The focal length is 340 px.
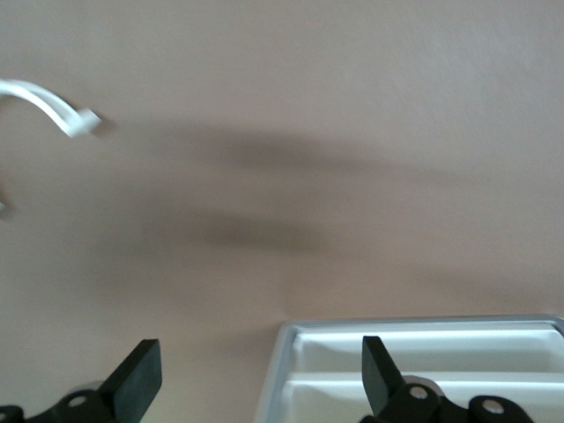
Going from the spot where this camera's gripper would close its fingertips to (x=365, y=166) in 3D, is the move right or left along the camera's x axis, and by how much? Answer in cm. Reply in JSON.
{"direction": "right", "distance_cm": 8.6}

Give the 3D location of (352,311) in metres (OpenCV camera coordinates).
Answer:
(0.074, 0.105, 0.373)

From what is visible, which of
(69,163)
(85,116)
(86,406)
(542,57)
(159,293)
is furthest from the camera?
(159,293)

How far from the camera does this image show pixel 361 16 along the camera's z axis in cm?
28.1

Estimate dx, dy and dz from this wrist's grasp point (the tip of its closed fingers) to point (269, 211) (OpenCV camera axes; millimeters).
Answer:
(-6, -66, 185)

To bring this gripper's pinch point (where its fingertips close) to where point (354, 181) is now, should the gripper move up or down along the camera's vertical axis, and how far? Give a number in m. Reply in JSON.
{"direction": "up", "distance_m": 0.095}

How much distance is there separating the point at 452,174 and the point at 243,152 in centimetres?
19.6

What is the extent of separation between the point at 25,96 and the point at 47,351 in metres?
0.335

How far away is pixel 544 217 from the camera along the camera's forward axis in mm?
311

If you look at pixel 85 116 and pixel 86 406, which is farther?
pixel 85 116

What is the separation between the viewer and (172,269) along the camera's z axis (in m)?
0.389

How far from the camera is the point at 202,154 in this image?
34.0 cm

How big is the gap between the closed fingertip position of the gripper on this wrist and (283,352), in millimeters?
194

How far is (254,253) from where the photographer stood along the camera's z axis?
1.204 feet

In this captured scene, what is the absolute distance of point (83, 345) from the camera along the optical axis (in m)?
0.447

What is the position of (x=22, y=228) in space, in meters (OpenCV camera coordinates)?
(-0.311, 0.016, 0.401)

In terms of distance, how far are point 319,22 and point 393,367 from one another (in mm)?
274

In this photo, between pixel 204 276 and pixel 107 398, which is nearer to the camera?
pixel 107 398

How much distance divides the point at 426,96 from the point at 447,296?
7.88 inches

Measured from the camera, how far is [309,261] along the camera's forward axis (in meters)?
0.360

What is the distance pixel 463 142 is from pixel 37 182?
44.3 cm

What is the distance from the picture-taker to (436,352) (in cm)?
34.4

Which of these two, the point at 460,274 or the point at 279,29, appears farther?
the point at 460,274

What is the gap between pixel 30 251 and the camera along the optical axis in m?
0.410

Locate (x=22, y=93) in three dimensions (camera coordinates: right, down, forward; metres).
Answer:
(-0.259, -0.120, 0.334)

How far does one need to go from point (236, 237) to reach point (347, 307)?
14.2cm

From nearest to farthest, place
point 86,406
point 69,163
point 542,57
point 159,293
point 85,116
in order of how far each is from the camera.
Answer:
point 86,406 → point 542,57 → point 85,116 → point 69,163 → point 159,293
